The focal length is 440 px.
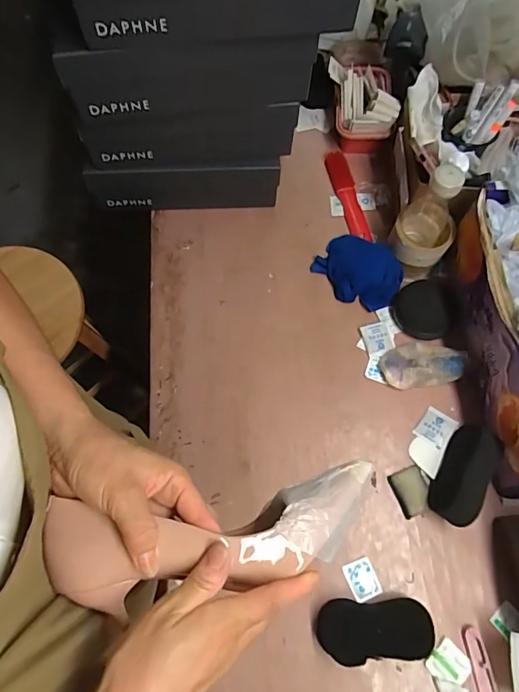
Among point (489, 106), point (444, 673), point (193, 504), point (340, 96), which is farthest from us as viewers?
point (340, 96)

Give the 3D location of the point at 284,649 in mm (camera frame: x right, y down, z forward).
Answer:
(30, 361, 529)

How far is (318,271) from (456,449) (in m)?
0.33

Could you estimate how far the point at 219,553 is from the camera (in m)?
0.30

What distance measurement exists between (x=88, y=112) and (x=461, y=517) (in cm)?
68.1

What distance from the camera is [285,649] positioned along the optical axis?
1.736 ft

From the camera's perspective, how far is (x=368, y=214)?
77.7 centimetres

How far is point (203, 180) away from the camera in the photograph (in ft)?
2.27

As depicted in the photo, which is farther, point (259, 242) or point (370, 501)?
point (259, 242)

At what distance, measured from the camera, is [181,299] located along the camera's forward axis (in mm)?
689

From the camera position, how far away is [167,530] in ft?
1.01

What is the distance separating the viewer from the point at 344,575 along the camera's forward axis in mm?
559

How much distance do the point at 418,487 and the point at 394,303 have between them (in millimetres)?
274

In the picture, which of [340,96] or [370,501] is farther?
[340,96]

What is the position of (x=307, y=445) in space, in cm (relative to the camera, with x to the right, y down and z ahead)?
(6.6, 13.9, 62.2)

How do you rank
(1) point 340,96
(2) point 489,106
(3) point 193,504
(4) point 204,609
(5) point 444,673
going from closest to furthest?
(4) point 204,609 < (3) point 193,504 < (5) point 444,673 < (2) point 489,106 < (1) point 340,96

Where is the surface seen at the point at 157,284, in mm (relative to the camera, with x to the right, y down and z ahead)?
(-164, -99, 714)

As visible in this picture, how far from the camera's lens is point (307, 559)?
0.32 metres

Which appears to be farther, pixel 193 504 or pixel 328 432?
pixel 328 432

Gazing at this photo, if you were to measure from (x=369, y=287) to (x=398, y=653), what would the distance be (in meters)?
0.48

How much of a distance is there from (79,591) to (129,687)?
0.07 m

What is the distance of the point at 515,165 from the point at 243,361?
44.7cm

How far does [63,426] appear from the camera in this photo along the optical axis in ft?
1.05
